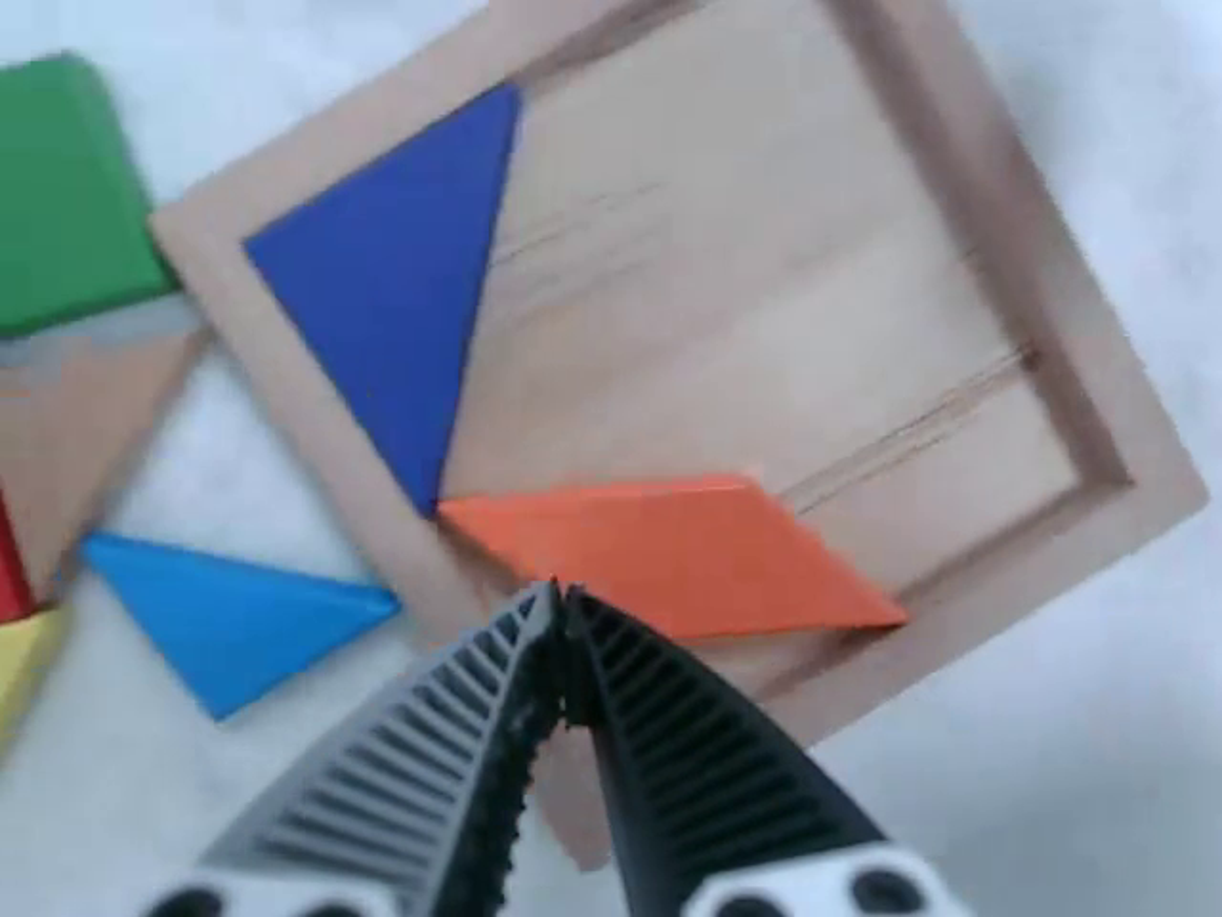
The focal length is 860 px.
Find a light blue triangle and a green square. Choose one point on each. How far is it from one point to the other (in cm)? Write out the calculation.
Light blue triangle: pixel (230, 612), depth ≈ 13.2 cm
Green square: pixel (67, 193), depth ≈ 12.4 cm
Difference across the image ≈ 6.5 cm
Depth difference = 13.2 − 12.4 = 0.8 cm
Distance = √(difference across the image² + depth difference²) = √(6.5² + 0.8²) = 6.5 cm
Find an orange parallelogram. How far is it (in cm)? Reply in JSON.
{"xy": [669, 554], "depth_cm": 13.4}
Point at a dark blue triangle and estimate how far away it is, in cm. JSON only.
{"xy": [392, 279], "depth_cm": 12.8}
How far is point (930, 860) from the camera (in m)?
0.149
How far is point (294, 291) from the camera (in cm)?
12.8
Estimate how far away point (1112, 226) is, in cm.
13.8
